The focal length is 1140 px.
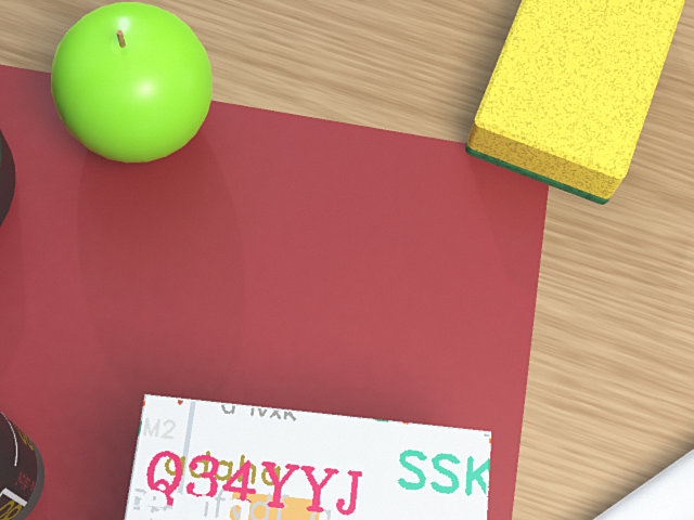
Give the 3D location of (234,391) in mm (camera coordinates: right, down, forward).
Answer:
(-49, 57, 493)

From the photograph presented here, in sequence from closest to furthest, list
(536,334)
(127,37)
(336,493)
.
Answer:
(336,493), (127,37), (536,334)

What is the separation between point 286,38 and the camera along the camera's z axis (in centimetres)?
55.5

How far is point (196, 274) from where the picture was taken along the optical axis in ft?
1.674

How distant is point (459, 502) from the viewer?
406 mm

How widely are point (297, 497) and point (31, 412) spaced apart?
144mm

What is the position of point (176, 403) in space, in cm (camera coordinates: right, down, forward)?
(-6.2, 5.2, 41.3)

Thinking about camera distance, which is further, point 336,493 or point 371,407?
point 371,407

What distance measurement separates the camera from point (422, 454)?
41.1 centimetres

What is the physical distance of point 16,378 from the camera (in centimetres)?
49.0

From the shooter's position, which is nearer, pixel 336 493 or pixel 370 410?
pixel 336 493

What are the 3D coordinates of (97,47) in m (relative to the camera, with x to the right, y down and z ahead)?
(-0.105, -0.089, 0.475)

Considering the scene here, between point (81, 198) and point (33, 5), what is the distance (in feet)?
0.351

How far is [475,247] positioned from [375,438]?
139 millimetres

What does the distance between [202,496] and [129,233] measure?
15.6 centimetres

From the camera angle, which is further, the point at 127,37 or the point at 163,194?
the point at 163,194

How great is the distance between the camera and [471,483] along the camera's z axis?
40.8 cm

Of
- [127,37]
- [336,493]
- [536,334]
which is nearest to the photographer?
[336,493]

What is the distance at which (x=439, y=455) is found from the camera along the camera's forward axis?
41.1 centimetres

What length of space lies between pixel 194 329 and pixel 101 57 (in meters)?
0.124

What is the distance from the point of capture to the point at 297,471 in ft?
1.334

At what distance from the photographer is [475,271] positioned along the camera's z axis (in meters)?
0.517

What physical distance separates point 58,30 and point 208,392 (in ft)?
0.642
